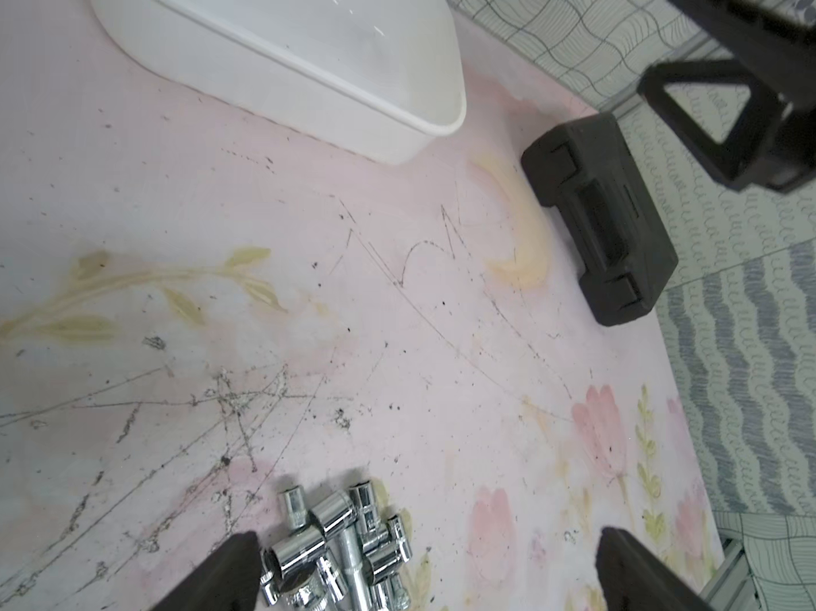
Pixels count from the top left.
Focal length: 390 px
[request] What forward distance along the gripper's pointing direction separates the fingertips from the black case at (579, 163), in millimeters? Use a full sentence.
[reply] Moving straight along its axis, the tool tip reaches the level of the black case at (579, 163) after 395 mm.
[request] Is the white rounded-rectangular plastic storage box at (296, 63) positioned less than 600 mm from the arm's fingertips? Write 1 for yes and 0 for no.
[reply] 1
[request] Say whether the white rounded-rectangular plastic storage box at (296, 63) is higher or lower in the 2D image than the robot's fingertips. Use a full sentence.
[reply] The white rounded-rectangular plastic storage box at (296, 63) is higher in the 2D image.
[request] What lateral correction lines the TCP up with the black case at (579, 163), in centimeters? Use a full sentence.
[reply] The sideways correction needed to align the end effector with the black case at (579, 163) is 16.5 cm to the right.
